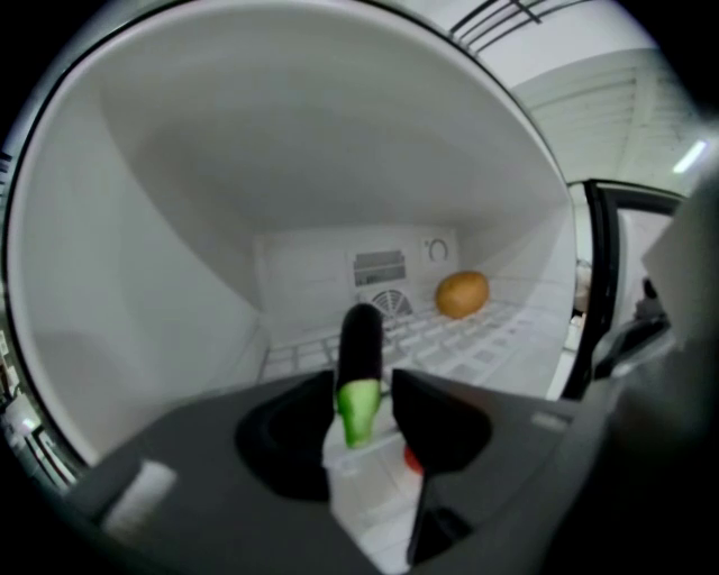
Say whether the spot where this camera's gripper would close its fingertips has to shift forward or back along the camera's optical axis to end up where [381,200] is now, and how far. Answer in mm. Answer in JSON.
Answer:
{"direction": "forward", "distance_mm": 38}

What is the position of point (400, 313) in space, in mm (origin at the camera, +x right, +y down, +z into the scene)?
(61, 42, 255)

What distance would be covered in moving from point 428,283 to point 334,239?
17.9 centimetres

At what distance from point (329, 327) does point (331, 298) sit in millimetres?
42

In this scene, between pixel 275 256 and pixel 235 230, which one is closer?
pixel 235 230

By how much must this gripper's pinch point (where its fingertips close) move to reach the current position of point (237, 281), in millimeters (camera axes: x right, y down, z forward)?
(-115, -58, 19)

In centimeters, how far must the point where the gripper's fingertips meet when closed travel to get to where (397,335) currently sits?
9.3

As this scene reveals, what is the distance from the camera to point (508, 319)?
0.178m

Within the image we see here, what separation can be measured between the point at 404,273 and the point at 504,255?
16.8cm

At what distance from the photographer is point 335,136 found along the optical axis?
5.9 centimetres

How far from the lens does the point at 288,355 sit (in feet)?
0.571

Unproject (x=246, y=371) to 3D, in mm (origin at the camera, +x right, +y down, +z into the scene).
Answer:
(-92, 68, 113)

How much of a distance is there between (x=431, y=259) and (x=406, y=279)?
0.216ft

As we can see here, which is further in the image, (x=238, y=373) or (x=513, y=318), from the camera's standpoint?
(x=513, y=318)

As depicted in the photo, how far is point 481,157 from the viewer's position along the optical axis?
7.5 cm

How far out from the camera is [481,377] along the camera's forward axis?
3.92 inches

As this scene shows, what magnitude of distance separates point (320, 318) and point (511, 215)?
32.1 cm

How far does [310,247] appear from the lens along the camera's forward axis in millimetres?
213

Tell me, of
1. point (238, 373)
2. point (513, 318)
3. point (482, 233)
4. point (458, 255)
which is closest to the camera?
point (238, 373)

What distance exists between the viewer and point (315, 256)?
8.54 inches

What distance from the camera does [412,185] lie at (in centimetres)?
12.1

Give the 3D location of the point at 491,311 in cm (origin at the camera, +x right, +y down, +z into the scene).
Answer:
(19.4, 3.7, 21.3)

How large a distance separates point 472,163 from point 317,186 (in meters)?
0.105

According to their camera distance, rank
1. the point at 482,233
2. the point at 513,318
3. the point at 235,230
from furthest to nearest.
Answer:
1. the point at 482,233
2. the point at 513,318
3. the point at 235,230

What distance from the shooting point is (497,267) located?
23.6cm

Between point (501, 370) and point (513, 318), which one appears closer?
point (501, 370)

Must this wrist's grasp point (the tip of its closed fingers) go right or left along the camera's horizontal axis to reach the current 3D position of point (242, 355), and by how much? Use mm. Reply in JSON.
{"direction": "left", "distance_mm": 102}
